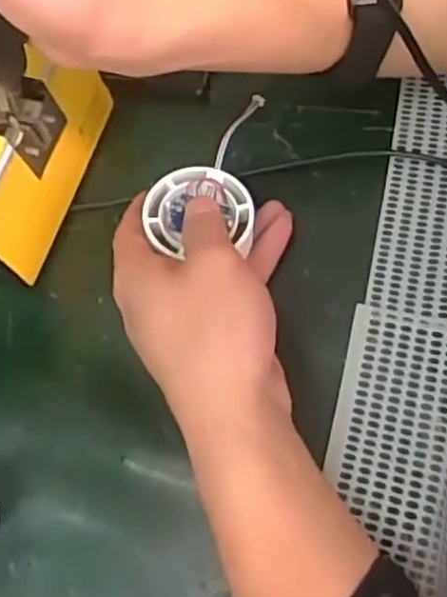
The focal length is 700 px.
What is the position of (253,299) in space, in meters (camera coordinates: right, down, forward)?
(0.013, 0.000, 0.290)

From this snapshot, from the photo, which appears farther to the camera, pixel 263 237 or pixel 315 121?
pixel 315 121

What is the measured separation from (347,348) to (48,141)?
7.25 inches

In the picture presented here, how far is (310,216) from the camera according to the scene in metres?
0.378

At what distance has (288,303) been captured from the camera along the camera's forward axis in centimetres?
36.6

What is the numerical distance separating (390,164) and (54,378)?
0.686 ft

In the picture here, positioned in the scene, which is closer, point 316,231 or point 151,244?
point 151,244

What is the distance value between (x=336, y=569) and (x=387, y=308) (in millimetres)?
137

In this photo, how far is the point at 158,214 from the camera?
351mm

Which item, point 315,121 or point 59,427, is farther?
point 315,121

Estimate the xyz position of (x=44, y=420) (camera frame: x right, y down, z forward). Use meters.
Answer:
(-0.087, 0.058, 0.365)

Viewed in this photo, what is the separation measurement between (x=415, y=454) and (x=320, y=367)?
0.061m

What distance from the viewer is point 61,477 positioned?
0.354 meters

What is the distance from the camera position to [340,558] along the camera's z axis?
26.8 cm

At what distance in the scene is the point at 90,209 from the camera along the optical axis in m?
0.402

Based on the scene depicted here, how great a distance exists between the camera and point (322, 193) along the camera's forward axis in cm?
38.1

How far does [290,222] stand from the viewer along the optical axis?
365 millimetres

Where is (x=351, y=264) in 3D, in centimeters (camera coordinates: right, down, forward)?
(6.9, -1.9, 36.9)

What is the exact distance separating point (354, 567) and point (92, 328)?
18.1cm

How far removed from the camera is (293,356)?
0.354 m

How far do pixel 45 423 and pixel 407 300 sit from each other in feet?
0.625
